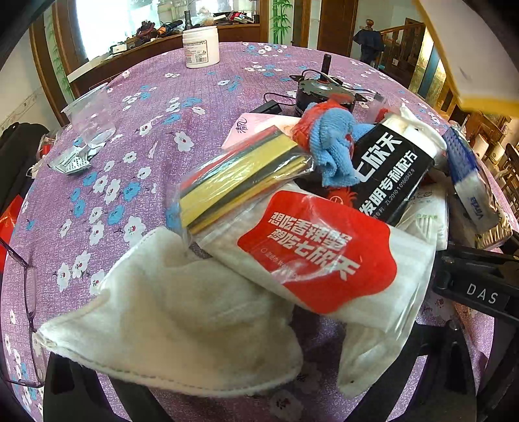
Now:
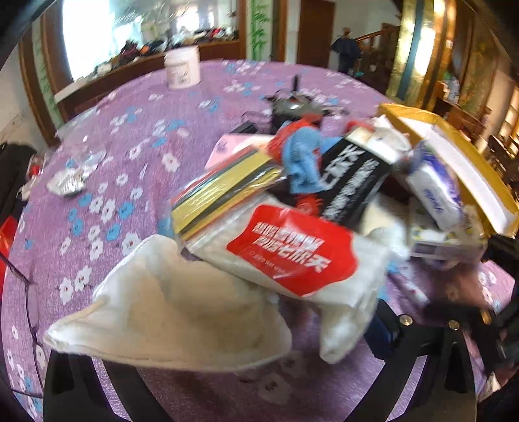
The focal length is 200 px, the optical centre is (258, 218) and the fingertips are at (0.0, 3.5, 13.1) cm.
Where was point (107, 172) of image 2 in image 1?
[115, 150]
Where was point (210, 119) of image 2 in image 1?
[228, 98]
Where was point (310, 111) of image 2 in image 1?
[340, 93]
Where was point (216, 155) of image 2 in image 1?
[235, 134]
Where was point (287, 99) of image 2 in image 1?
[315, 80]
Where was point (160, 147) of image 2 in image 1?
[173, 125]
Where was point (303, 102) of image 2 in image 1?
[331, 84]
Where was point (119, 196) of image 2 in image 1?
[125, 176]
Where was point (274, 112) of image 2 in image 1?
[301, 92]
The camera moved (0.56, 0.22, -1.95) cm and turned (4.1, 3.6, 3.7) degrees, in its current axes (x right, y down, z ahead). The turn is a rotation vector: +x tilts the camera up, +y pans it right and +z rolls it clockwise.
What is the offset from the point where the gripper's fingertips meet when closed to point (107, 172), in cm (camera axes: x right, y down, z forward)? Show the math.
Match in image 1: (115, 150)
Lens distortion: too large to triangulate
Depth ≈ 20.2 cm
Right of the camera ≈ -19.9 cm
Down from the camera ≈ -6.1 cm
From the fingertips = (right, down, depth) - fingertips = (-19.9, -6.1, 20.2) - (0.0, 3.5, 13.1) = (-19.9, -9.6, 7.1) cm
Between the fingers? no
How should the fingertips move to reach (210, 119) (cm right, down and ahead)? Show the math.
Match in image 1: (228, 98)
Lens distortion: too large to triangulate
Depth ≈ 27.0 cm
Right of the camera ≈ -7.3 cm
Down from the camera ≈ -15.1 cm
From the fingertips = (right, down, depth) - fingertips = (-7.3, -15.1, 27.0) - (0.0, 3.5, 13.1) = (-7.3, -18.6, 13.9) cm
Between the fingers? no
